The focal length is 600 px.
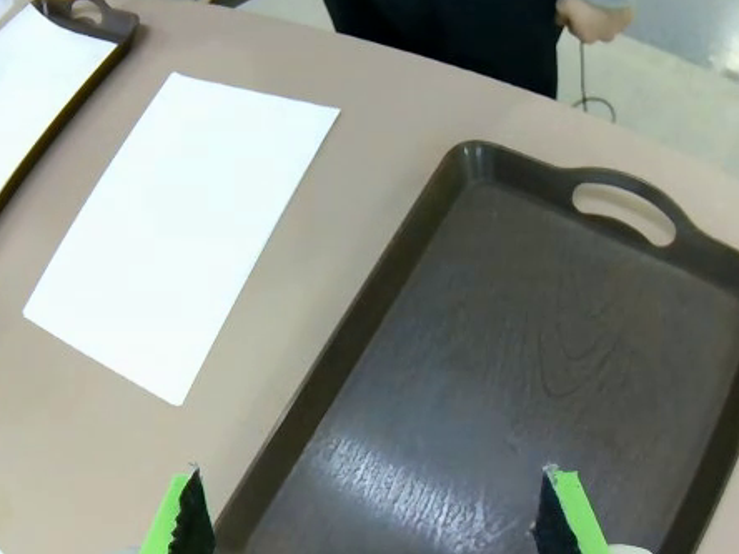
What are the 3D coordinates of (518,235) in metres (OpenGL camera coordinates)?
(0.114, 0.032, -0.448)

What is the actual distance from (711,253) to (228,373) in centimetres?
38.0

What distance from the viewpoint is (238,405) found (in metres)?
0.442

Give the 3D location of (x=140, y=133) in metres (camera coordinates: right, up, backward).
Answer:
(-0.237, 0.151, -0.580)

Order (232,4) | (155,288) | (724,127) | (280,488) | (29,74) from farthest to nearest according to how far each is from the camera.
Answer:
(232,4)
(724,127)
(29,74)
(155,288)
(280,488)

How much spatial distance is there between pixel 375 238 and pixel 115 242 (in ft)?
0.817

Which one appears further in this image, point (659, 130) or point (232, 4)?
point (232, 4)

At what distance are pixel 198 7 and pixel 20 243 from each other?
34.4 cm

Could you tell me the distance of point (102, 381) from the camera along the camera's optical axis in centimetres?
47.4

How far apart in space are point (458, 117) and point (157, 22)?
0.406m

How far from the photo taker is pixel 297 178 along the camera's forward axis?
0.514 meters

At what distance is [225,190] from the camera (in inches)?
20.69

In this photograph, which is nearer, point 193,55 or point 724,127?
point 193,55

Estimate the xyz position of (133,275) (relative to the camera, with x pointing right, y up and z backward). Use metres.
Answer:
(-0.211, 0.003, -0.510)

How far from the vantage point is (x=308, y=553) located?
0.382m

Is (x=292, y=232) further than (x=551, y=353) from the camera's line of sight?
Yes

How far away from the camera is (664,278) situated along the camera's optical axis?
0.410 m

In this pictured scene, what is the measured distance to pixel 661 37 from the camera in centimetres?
164.7

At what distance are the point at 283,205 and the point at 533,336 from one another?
235 millimetres

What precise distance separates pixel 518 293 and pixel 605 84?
143.3 cm

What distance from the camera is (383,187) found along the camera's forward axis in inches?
19.47

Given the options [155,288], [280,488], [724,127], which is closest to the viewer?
[280,488]

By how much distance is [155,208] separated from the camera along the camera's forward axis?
0.535 m
